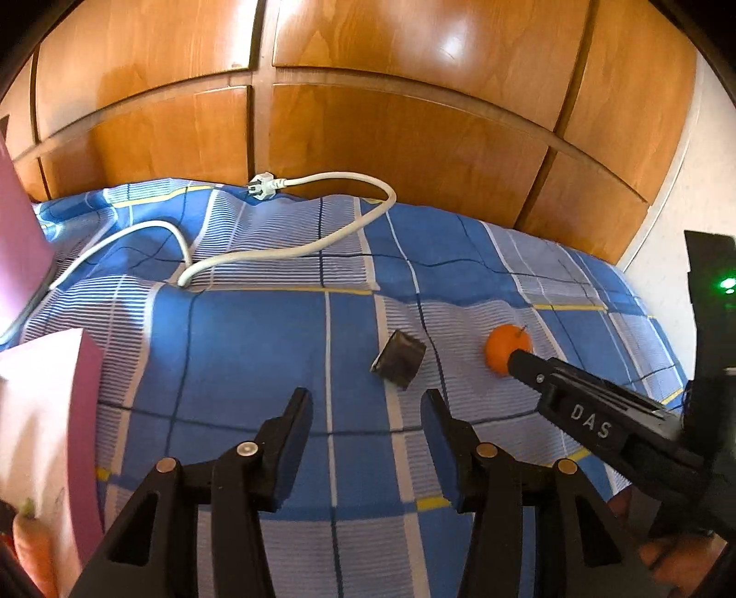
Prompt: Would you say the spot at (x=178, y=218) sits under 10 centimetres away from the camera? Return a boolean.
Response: false

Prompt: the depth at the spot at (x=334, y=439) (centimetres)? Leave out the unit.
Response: 14.9

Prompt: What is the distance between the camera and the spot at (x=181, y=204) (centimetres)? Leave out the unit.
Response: 25.5

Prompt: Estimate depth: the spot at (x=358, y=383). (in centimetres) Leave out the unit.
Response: 17.3

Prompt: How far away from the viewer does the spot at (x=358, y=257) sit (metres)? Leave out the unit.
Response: 0.246

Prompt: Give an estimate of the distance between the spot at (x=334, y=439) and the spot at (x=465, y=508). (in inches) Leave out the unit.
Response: 3.9

